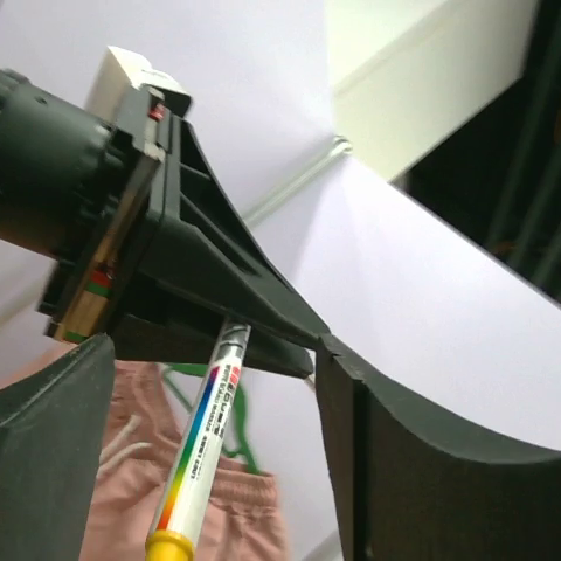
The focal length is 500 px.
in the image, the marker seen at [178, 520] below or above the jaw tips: Below.
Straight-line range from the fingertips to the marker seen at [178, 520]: 53 mm.
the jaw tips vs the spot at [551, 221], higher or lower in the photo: Lower.
